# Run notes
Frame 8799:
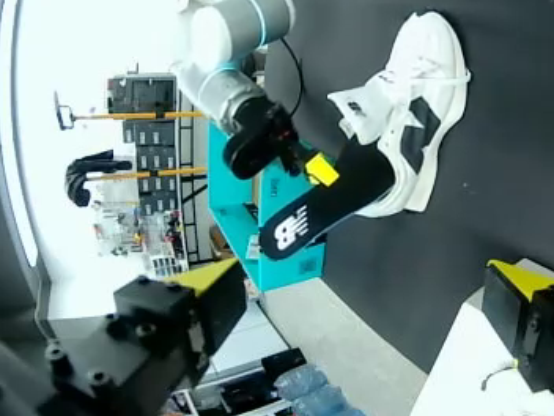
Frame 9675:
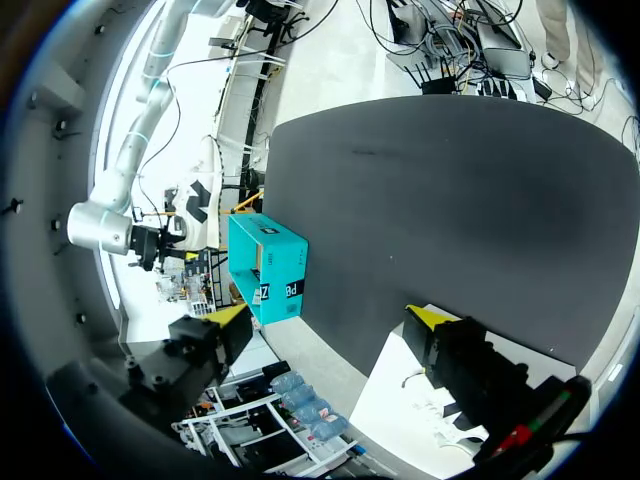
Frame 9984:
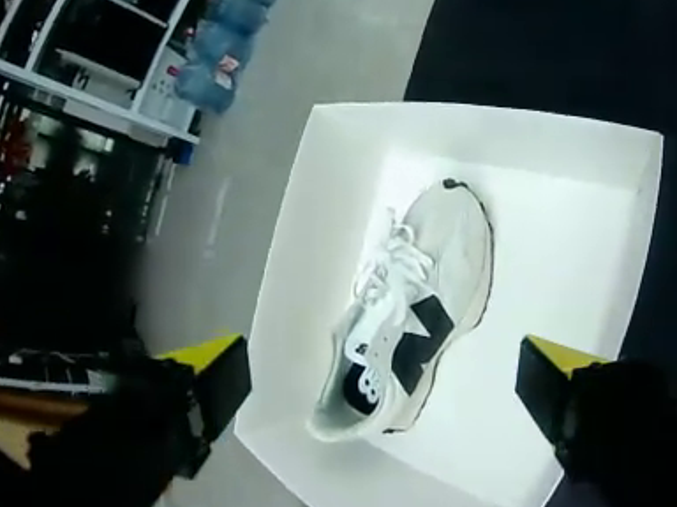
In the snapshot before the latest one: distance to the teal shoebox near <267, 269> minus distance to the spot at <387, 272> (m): 0.147
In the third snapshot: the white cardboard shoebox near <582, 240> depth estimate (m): 0.297
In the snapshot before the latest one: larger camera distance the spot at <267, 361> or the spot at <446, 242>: spot at <267, 361>
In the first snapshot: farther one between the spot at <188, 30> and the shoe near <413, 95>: spot at <188, 30>
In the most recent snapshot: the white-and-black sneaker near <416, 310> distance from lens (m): 0.332
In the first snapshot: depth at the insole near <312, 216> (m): 0.407
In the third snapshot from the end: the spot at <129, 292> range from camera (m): 0.080
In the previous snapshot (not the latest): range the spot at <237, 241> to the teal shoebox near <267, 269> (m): 0.404
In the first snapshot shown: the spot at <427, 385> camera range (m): 0.316
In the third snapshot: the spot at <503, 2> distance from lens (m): 0.368
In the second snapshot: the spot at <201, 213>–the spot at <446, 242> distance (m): 0.520
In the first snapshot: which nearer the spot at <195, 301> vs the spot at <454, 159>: spot at <195, 301>
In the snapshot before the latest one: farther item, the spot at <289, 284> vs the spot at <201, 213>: spot at <289, 284>
